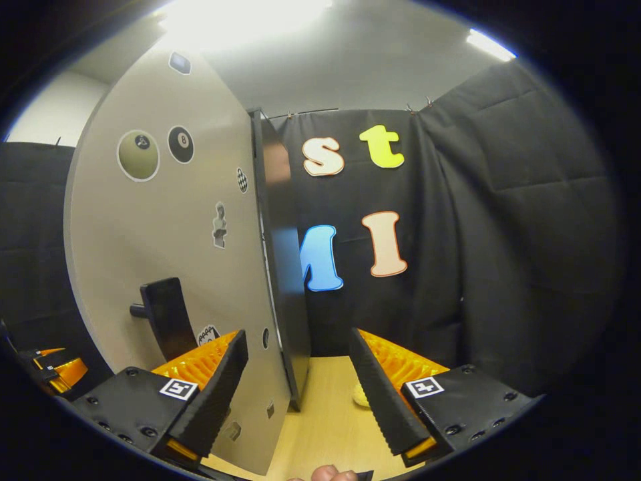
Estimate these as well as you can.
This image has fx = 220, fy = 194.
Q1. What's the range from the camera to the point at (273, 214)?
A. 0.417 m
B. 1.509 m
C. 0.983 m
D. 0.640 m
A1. A. 0.417 m

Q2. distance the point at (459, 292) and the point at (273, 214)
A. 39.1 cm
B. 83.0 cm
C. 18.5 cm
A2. B. 83.0 cm

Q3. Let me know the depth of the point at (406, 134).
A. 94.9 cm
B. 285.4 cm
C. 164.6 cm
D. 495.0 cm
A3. A. 94.9 cm

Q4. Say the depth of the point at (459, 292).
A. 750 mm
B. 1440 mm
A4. A. 750 mm

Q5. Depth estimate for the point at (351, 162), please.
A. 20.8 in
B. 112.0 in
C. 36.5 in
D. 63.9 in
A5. C. 36.5 in

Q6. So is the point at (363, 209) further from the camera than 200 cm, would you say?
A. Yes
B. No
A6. B. No

